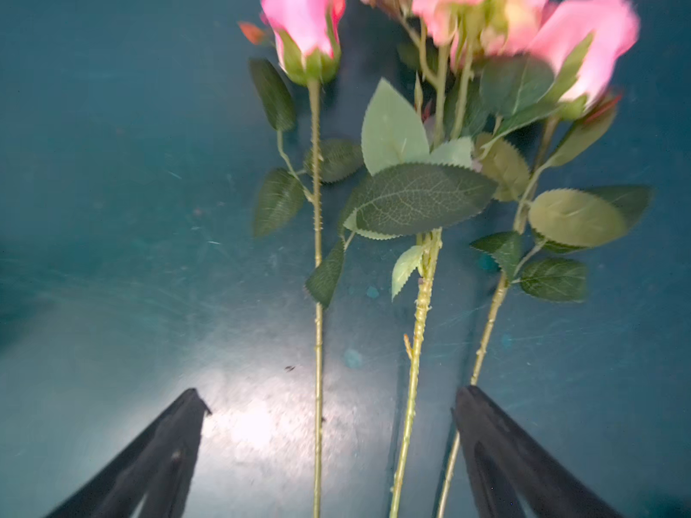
Prompt: Estimate the camera's range to the spot at pixel (x=89, y=263). A rough figure will do. Reply in plain English.
Response: Looks like 20 cm.

Prompt: Estimate the camera's range to the spot at pixel (x=505, y=426). A rough figure will do. Reply in plain English.
Response: Looks like 8 cm.

Prompt: Estimate the camera's range to the spot at pixel (x=57, y=446). A rough figure will do. Reply in plain English.
Response: Looks like 20 cm.

Prompt: Estimate the camera's range to the spot at pixel (x=279, y=310). A rough figure will do. Reply in plain English.
Response: Looks like 21 cm.

Prompt: Estimate the camera's range to the spot at pixel (x=419, y=221). A rough figure will do. Reply in plain English.
Response: Looks like 14 cm.

